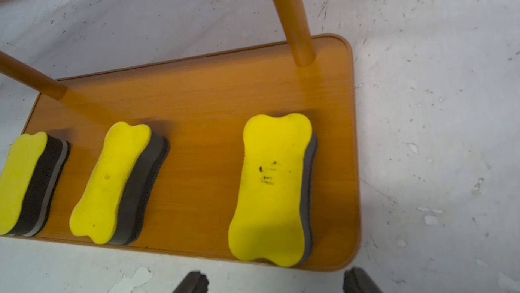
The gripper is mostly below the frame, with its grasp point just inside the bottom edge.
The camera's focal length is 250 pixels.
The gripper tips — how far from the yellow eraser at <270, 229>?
2.6 centimetres.
